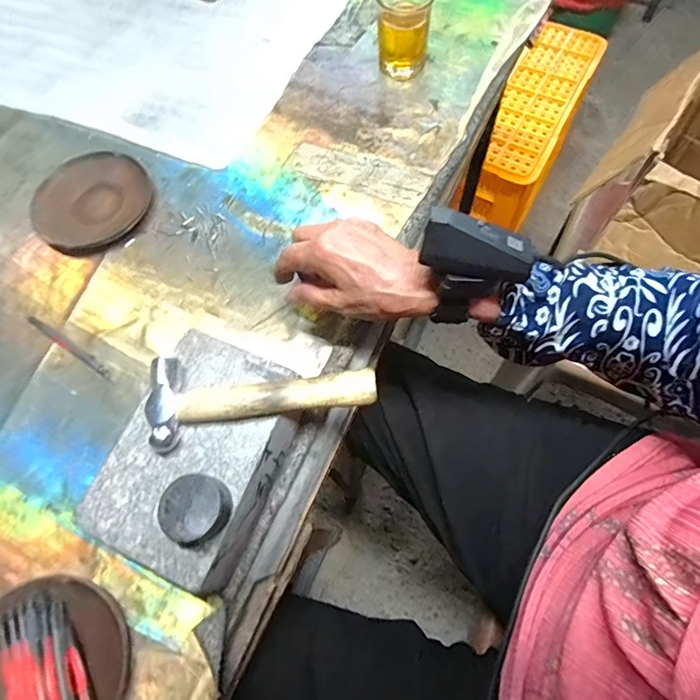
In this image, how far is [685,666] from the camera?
17.5 centimetres

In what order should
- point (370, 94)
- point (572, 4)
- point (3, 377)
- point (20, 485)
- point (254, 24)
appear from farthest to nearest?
1. point (572, 4)
2. point (254, 24)
3. point (370, 94)
4. point (3, 377)
5. point (20, 485)

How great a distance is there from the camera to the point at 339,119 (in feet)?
1.61

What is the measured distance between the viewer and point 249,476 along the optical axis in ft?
0.96

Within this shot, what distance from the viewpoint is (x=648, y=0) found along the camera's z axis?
1.34 metres

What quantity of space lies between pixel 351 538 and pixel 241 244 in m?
0.62

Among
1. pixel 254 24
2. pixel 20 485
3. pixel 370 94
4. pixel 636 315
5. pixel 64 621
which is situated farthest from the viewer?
pixel 254 24

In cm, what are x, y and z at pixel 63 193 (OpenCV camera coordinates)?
(-28.3, -15.6, 44.8)

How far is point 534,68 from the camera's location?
3.080 ft

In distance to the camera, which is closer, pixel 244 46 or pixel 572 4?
pixel 244 46

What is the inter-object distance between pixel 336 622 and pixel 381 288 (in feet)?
0.96

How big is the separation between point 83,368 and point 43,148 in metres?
0.28

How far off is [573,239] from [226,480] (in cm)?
60.5

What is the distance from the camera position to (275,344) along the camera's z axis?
0.39 meters

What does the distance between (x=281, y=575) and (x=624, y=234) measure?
42.4cm

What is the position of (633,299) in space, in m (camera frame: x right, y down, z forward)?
(0.188, -0.034, 0.285)

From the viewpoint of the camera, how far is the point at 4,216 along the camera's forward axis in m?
0.46

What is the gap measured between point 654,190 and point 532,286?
0.609 ft

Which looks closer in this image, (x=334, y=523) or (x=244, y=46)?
(x=244, y=46)

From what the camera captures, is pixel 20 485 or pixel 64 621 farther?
pixel 20 485

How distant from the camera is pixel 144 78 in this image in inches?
20.99

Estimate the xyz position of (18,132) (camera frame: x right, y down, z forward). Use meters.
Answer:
(-0.374, -0.247, 0.510)

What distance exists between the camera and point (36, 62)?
1.785 feet
